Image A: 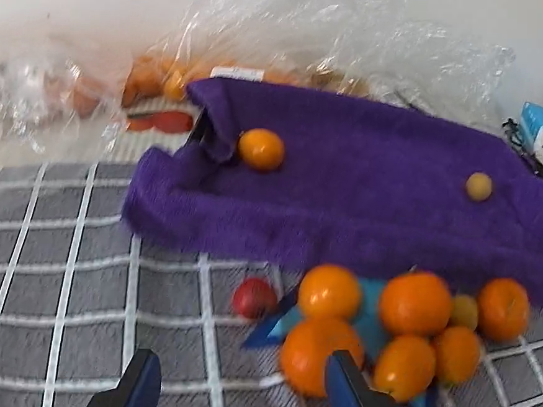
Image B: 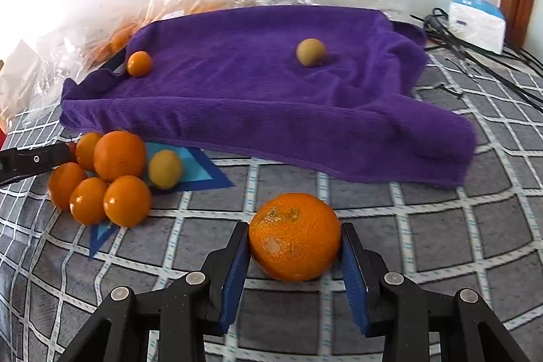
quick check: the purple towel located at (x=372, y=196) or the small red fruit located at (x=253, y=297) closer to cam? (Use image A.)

the small red fruit

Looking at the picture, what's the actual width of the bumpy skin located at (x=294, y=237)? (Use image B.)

3.9 cm

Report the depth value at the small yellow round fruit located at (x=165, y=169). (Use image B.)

14.8 cm

